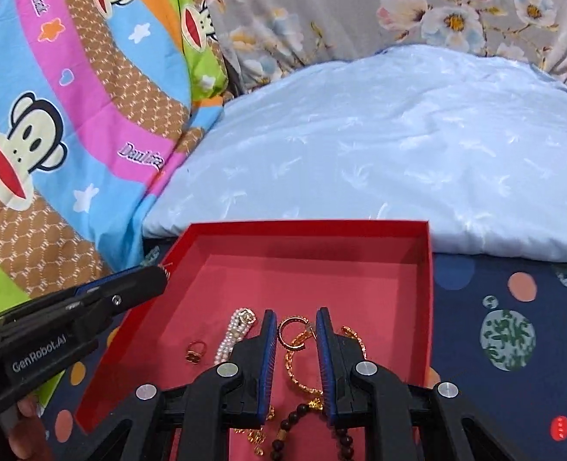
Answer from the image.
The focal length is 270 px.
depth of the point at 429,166 Roughly 25.8 centimetres
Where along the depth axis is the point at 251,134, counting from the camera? Roughly 47.6 centimetres
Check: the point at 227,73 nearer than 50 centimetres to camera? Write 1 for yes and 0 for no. 0
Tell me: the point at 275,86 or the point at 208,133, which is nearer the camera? The point at 208,133
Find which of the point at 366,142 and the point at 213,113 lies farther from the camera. The point at 213,113
